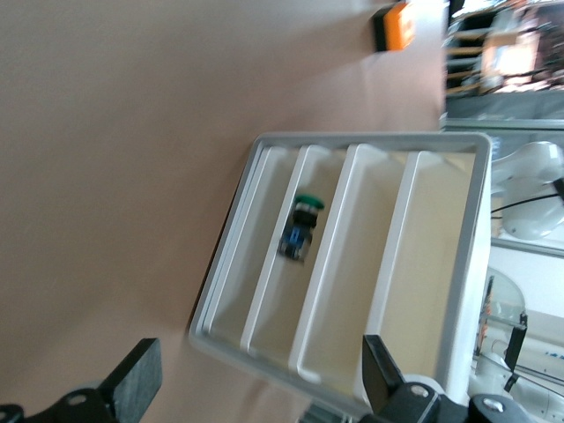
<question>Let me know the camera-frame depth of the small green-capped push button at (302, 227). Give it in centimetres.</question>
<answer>40.4 centimetres</answer>
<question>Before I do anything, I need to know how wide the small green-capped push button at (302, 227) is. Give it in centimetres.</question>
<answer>3.4 centimetres</answer>
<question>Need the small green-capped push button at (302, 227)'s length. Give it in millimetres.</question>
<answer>80 millimetres</answer>
